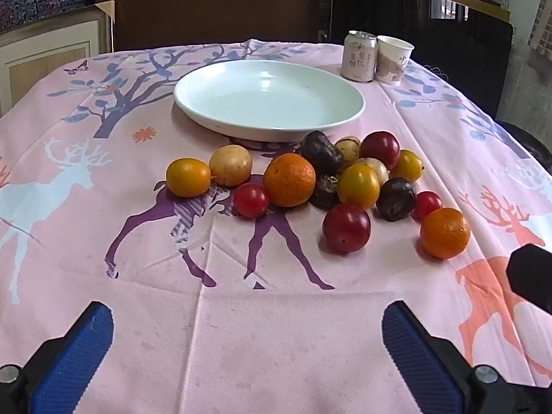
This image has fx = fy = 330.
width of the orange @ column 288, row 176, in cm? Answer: Somewhere near 4.4 cm.
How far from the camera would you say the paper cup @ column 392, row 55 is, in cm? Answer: 51.1 cm.
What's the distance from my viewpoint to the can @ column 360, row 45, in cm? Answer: Approximately 51.1 cm.
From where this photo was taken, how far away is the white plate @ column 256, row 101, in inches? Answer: About 17.7 in.
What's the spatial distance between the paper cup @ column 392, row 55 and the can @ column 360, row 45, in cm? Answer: I get 6.5 cm.
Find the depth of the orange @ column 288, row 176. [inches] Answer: 10.7 in.
